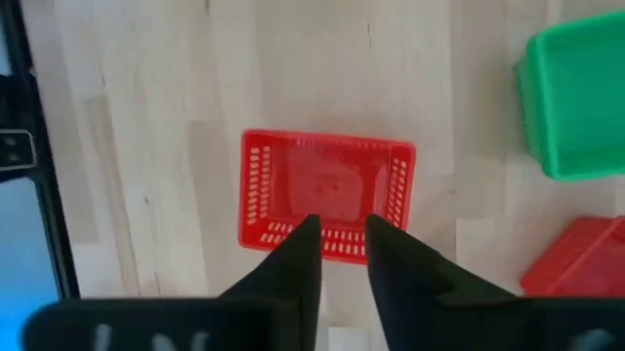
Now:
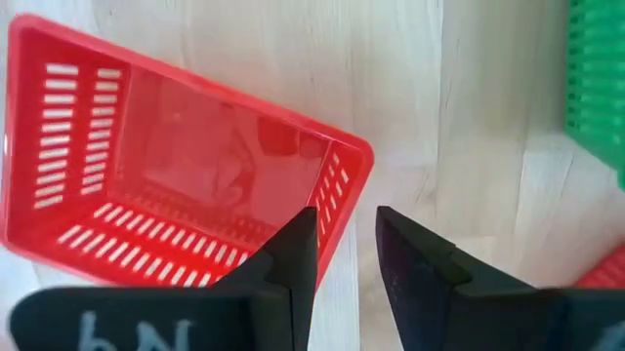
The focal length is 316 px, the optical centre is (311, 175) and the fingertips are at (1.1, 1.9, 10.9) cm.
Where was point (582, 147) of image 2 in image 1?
[538, 162]
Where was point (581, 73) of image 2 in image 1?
[528, 117]
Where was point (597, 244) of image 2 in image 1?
[558, 223]
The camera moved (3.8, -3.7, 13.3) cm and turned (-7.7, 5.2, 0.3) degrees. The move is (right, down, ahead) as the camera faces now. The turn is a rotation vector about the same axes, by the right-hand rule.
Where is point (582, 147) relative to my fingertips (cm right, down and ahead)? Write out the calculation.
Match in image 1: (538, 162)
Lens distortion: small
With the camera's turn undone = (538, 162) rotated by (7.7, -5.2, -0.3) degrees = (500, 120)
Disparity in x = 500 − 582 = -82 px
Pixels from centre = 500 − 311 = 189 px
Depth = (focal length × move right − pixels from centre × move ahead) / disparity = (316 × 3.8 − 189 × 13.3) / (-82) = (1200.8 − 2513.7) / (-82) = -1312.9 / (-82) = 16.0 cm
Right of the camera ≈ 13.9 cm
Down from the camera ≈ -1.4 cm
Offset = (right, down, depth) − fingertips = (13.9, -1.4, 16.0) − (1.1, 1.9, 10.9) = (12.8, -3.3, 5.1) cm
Between the fingers? no
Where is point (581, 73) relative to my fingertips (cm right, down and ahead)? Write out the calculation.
Match in image 1: (528, 117)
Lens distortion: small
With the camera's turn undone = (528, 117) rotated by (7.7, -5.2, -0.3) degrees = (494, 75)
Disparity in x = 494 − 581 = -87 px
Pixels from centre = 494 − 311 = 183 px
Depth = (focal length × move right − pixels from centre × move ahead) / disparity = (316 × 3.8 − 183 × 13.3) / (-87) = (1200.8 − 2433.9) / (-87) = -1233.1 / (-87) = 14.2 cm
Right of the camera ≈ 12.3 cm
Down from the camera ≈ -4.6 cm
Offset = (right, down, depth) − fingertips = (12.3, -4.6, 14.2) − (1.1, 1.9, 10.9) = (11.2, -6.5, 3.3) cm
Between the fingers? no
